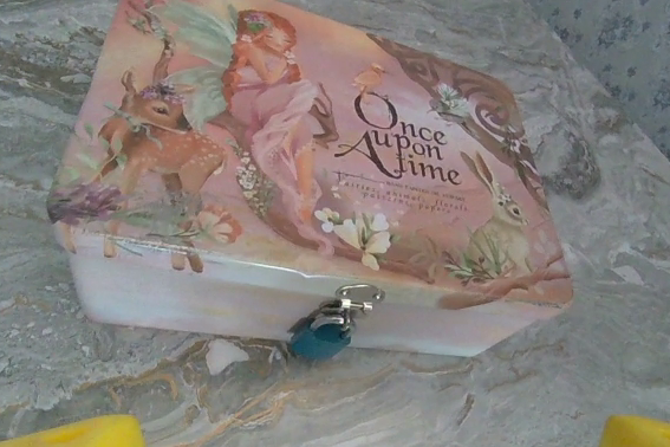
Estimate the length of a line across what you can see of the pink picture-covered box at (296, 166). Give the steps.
Actual size ~ 24.4 cm
Endpoints: (69, 144), (542, 190)
Apparent size = sqrt((542 - 69)**2 + (190 - 144)**2) = 475 px
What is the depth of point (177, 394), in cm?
22.7
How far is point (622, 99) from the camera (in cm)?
64.6
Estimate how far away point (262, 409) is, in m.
0.239
